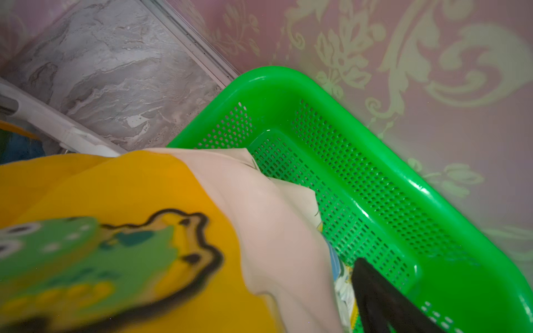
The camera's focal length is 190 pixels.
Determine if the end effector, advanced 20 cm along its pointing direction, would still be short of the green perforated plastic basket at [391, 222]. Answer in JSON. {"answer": false}
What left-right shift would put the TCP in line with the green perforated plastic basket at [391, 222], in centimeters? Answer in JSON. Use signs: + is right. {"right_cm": 17}
